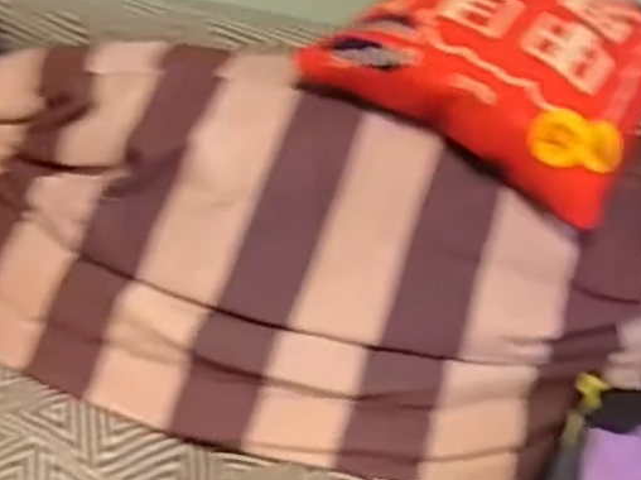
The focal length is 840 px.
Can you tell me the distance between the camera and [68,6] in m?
1.158

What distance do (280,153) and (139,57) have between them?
0.749 feet

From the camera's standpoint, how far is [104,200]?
0.910m

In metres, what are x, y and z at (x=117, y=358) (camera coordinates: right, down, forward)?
(-0.212, 0.124, 0.874)

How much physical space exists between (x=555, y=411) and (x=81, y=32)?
0.781m

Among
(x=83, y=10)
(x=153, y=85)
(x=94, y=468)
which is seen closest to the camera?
(x=94, y=468)

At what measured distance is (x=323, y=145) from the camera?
886 millimetres

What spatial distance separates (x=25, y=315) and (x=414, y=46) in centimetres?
50.9

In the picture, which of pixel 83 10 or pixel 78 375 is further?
pixel 83 10

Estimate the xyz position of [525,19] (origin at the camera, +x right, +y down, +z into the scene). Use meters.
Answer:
(0.205, -0.220, 0.845)

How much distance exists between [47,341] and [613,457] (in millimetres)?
596

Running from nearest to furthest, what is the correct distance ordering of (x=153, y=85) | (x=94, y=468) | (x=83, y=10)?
(x=94, y=468) < (x=153, y=85) < (x=83, y=10)

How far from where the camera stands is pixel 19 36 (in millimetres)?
1157

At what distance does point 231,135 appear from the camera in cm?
86.8

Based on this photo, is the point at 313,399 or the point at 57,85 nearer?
the point at 313,399

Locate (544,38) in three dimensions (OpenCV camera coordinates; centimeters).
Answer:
(22.1, -19.8, 83.0)

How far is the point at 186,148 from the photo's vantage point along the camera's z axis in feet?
2.893

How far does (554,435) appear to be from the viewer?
2.781 feet

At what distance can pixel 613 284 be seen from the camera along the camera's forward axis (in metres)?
0.850

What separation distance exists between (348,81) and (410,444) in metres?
0.382

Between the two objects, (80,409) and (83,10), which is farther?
(83,10)

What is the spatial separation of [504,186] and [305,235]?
20.7 centimetres

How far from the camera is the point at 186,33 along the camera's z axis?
109.6 centimetres
